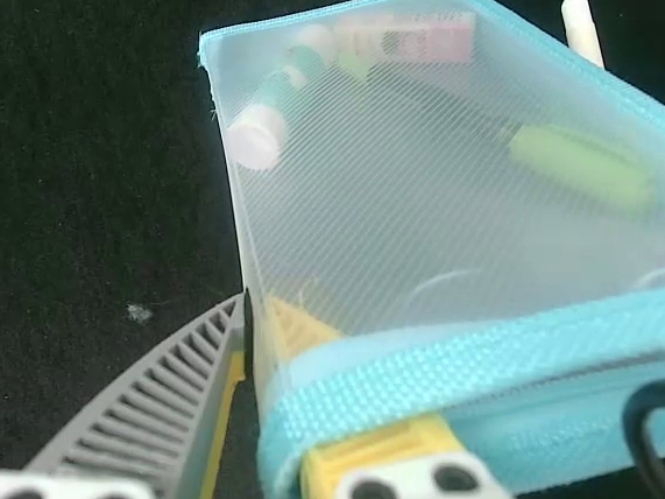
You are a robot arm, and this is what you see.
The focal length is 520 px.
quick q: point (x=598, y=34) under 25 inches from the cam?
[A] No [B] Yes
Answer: B
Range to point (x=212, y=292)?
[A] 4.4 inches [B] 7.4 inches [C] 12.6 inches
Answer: C
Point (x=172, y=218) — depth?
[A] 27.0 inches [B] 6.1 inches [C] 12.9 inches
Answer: C
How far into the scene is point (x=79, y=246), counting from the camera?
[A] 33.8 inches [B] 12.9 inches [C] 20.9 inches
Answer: B
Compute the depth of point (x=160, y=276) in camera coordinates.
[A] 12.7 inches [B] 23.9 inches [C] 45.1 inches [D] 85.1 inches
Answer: A
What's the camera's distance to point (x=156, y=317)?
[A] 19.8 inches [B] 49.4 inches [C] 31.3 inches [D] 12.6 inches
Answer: D
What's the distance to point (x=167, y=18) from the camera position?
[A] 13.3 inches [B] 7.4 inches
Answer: A
